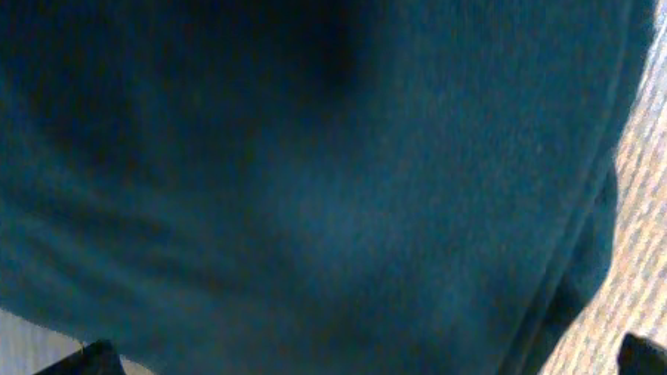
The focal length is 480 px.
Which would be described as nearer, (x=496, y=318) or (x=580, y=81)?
(x=580, y=81)

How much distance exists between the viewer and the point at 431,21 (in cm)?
10.4

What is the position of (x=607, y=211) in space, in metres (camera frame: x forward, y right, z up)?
(0.107, 0.063, -0.006)

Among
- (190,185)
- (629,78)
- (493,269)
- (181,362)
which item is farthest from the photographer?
(181,362)

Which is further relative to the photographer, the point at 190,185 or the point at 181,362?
the point at 181,362

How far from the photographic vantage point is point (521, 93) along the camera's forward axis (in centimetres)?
10.5

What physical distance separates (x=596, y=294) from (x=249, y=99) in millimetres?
101

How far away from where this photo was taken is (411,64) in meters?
0.11

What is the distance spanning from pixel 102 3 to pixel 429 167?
9.8 cm

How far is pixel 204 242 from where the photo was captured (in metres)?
0.15

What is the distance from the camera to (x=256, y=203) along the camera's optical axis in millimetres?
136

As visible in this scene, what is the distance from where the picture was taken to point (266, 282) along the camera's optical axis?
0.476ft

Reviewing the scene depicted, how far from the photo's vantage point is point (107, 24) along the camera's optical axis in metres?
0.13

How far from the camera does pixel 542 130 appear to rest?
10.6 cm

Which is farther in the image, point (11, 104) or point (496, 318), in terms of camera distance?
point (11, 104)

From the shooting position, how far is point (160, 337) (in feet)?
0.57

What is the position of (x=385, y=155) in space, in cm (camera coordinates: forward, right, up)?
(12.0, 1.3, 0.8)

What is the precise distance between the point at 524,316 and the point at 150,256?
0.377ft

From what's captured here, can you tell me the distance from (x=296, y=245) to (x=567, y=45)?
0.274 feet

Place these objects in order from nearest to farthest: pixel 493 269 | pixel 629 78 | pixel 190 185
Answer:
1. pixel 629 78
2. pixel 493 269
3. pixel 190 185

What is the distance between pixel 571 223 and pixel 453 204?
28 mm

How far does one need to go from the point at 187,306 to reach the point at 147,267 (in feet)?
0.06

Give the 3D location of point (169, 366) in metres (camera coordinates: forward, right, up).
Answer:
(0.178, -0.060, -0.066)
